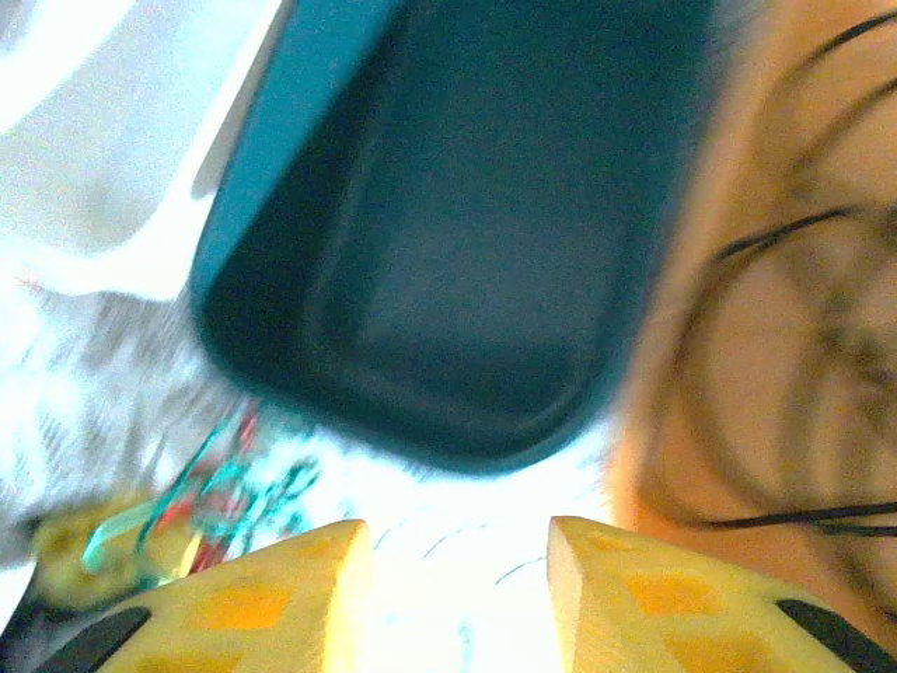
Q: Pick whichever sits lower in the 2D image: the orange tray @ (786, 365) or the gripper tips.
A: the gripper tips
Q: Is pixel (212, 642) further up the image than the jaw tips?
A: no
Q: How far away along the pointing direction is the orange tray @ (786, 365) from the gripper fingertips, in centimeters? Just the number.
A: 10.2
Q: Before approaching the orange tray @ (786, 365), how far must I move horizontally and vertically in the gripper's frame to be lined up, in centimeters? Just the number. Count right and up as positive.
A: (12.0, -2.0)
